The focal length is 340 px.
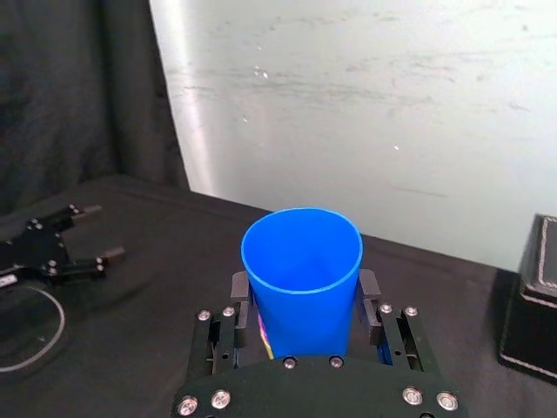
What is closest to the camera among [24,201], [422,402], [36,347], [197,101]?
[422,402]

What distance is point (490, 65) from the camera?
542 mm

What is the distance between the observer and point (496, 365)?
1.029 feet

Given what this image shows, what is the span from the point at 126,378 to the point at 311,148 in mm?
621

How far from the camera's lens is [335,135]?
2.509 feet

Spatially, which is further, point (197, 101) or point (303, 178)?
point (197, 101)

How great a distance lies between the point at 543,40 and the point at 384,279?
0.42m

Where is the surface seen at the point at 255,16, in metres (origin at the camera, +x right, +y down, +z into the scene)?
(-0.058, -0.433, 0.743)

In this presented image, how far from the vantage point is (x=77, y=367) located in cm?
35.6

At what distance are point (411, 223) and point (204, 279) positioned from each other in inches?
19.46

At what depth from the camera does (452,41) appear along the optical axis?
55.6 cm

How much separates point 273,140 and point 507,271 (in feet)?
1.99

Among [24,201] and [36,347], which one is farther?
[24,201]

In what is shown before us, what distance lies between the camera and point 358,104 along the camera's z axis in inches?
27.56

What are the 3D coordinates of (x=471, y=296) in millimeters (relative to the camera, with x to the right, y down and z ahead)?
(216, 94, 389)

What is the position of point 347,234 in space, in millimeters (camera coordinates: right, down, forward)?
(35, 11, 183)

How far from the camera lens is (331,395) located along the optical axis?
0.11 m

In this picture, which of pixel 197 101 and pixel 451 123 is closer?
pixel 451 123

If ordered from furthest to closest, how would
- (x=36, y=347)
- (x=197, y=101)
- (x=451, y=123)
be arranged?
(x=197, y=101)
(x=451, y=123)
(x=36, y=347)

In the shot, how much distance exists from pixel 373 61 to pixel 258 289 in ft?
1.99

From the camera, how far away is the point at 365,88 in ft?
2.21

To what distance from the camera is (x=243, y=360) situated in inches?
13.61

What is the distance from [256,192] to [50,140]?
0.51 m
